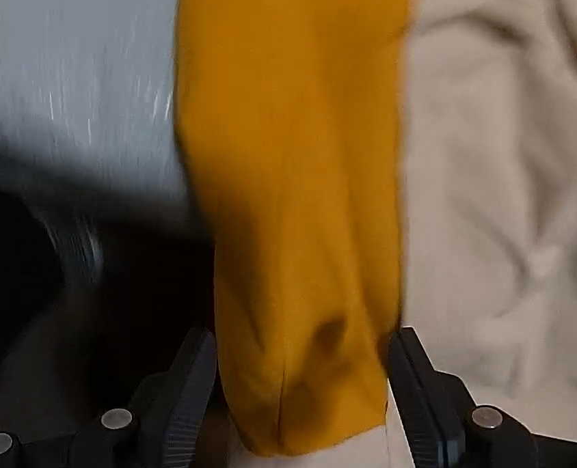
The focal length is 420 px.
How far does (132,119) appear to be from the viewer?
129 mm

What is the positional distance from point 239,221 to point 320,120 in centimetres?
4.5

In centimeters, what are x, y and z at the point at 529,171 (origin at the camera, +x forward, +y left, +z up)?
(17.5, -11.5, 3.0)

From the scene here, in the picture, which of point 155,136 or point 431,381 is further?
point 155,136

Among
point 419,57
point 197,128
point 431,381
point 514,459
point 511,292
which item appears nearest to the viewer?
point 514,459

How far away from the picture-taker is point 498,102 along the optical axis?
166mm

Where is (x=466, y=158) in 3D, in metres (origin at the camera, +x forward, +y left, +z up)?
(0.166, -0.076, 0.032)

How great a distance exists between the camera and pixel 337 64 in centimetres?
14.4

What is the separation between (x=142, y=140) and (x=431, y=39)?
0.395 feet

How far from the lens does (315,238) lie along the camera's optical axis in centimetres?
14.5

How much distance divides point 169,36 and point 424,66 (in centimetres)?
9.9

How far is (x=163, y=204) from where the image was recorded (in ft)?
0.472

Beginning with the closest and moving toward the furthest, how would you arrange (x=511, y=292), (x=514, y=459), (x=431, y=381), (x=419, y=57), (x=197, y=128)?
1. (x=514, y=459)
2. (x=431, y=381)
3. (x=197, y=128)
4. (x=419, y=57)
5. (x=511, y=292)

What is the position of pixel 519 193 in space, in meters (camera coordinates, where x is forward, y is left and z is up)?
(0.175, -0.108, 0.019)

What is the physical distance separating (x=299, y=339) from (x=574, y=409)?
0.223m

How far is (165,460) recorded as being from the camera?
6.5 cm

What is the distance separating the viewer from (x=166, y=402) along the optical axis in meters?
0.080

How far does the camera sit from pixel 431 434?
0.071m

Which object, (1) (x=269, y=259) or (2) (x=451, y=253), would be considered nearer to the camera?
(1) (x=269, y=259)

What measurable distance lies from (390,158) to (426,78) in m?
0.038

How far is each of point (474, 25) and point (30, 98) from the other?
0.599 ft

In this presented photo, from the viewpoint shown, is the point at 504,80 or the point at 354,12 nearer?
the point at 354,12

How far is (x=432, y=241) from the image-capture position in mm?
167
